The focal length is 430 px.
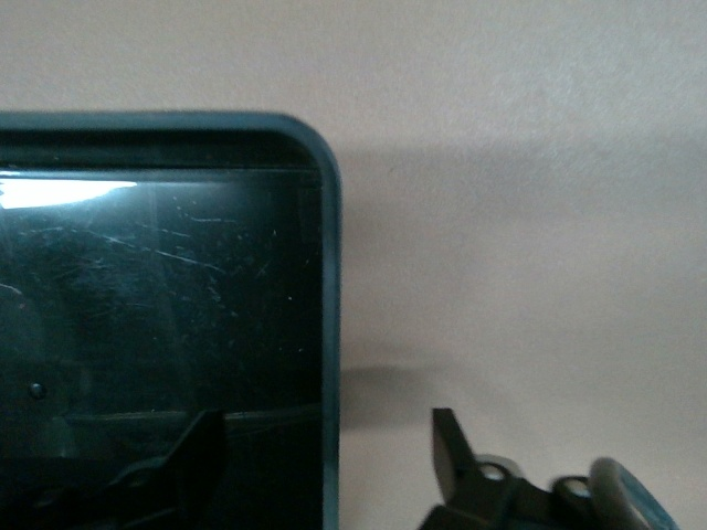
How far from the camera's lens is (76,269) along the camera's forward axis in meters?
0.184

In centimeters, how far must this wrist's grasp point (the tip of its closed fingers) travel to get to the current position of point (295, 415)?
4.3

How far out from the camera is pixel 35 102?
18.8 centimetres

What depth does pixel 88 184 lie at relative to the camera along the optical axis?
176 millimetres

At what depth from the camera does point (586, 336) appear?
0.652 feet

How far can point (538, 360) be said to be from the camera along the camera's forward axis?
0.203m

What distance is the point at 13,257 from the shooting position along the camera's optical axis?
18.2 centimetres

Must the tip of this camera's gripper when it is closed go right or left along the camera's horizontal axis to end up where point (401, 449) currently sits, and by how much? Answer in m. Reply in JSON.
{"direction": "right", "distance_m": 0.034}

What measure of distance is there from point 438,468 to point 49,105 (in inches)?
8.66

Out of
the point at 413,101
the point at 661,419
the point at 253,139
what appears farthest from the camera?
the point at 661,419

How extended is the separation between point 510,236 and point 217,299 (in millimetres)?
133

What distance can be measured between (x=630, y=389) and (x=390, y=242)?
13.6 cm

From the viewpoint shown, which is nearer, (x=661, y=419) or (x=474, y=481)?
(x=474, y=481)

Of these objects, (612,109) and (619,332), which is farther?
(619,332)

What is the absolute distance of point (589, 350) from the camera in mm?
200

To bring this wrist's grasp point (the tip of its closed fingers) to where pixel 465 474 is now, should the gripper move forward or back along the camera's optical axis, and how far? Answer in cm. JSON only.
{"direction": "back", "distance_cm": 5.1}

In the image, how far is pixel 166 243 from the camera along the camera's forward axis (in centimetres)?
18.2

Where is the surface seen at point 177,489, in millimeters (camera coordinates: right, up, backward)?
(-48, -60, -114)

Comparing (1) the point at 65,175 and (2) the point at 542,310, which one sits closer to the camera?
(1) the point at 65,175

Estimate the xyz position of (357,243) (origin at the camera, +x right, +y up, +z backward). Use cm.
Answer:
(0.0, 1.1, -19.5)

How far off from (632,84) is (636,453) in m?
0.174

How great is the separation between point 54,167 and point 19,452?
0.137m

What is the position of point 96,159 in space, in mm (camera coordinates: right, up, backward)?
(-105, 43, -172)

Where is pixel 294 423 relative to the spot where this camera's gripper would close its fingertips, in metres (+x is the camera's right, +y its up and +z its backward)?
(-0.019, -0.015, -0.038)

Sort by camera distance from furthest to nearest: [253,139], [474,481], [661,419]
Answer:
[661,419], [253,139], [474,481]

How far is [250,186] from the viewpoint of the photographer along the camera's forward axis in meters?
0.178

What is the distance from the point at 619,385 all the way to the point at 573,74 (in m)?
0.144
